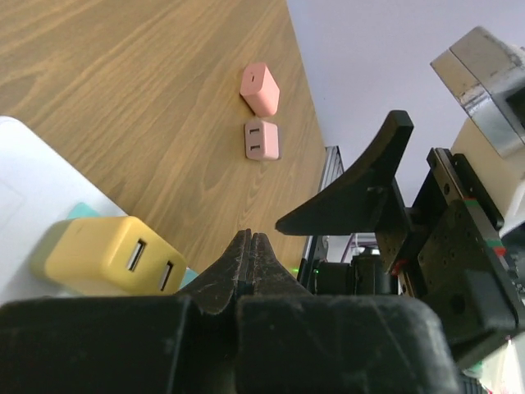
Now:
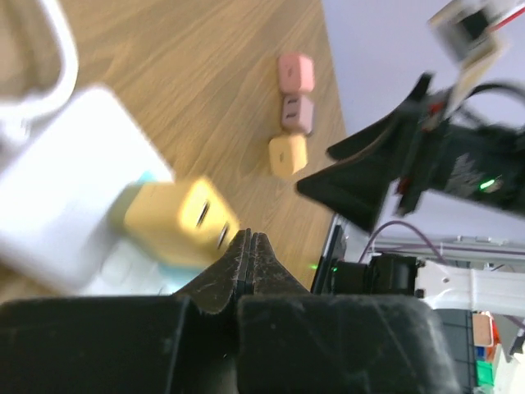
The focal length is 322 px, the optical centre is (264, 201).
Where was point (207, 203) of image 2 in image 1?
[143, 242]
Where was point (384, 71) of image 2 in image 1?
[354, 65]
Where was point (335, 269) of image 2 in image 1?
[317, 271]
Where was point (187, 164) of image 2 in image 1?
[140, 185]
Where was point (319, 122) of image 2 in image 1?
[291, 122]
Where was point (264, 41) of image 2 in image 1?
[223, 43]
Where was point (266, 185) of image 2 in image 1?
[235, 195]
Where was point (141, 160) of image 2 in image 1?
[72, 192]
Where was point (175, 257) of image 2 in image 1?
hidden
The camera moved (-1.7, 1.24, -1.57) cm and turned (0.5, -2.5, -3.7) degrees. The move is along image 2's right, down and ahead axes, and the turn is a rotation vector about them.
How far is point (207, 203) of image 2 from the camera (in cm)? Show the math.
Same point in image 1: (143, 242)
Lens distortion: small
Corrected for the turn = (143, 242) rotated by (-0.5, 2.5, 3.7) degrees = (156, 237)
Shift in x = 156 - 207 = -51 px
Pixels from centre = 156 - 264 = -108 px
Depth = (focal length * move right - pixels from centre * move ahead) / shift = (322 * (-1.7) - (-108) * (-1.57)) / (-51) = (-547.4 - 169.56) / (-51) = -716.96 / (-51) = 14.1 cm
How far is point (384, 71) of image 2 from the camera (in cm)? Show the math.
Same point in image 1: (354, 65)
Lens distortion: small
Corrected for the turn = (354, 65) rotated by (-0.5, 2.5, 3.7) degrees = (378, 73)
Shift in x = 378 - 384 = -6 px, too small to triangulate
Depth ≈ 57.9 cm
